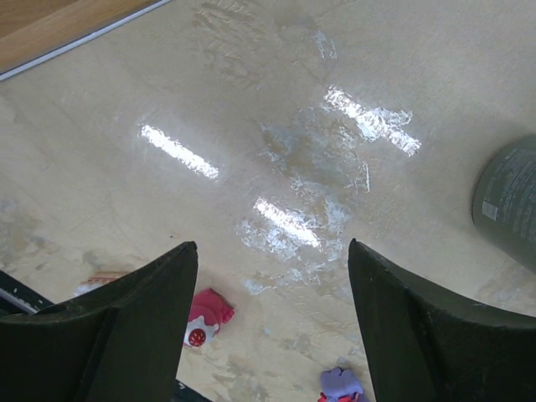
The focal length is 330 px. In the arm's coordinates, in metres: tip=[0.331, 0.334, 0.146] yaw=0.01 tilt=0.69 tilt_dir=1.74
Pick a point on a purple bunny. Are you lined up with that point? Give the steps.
Purple bunny: at (339, 383)
Spot straight below the gripper: (293, 197)
Error right in the picture ≈ 0.045 m
Error up in the picture ≈ -0.166 m
Picture right, in the arm's axes = (cos(yaw), sin(yaw)) = (cos(0.01), sin(0.01)) = (1.000, 0.010)
Picture up, in the arm's axes = (-sin(yaw), cos(yaw)) = (-0.010, 1.000)
Move = error right * picture right + error up * picture up = 0.045 * (1.000, 0.010) + (-0.166) * (-0.010, 1.000) = (0.047, -0.166) m
New position = tip + move = (0.331, 0.334) + (0.047, -0.166) = (0.378, 0.168) m
Length of the move = sqrt(0.047^2 + (-0.166)^2) = 0.173 m
Lined up (within 0.02 m)? 0.173 >= 0.02, so no
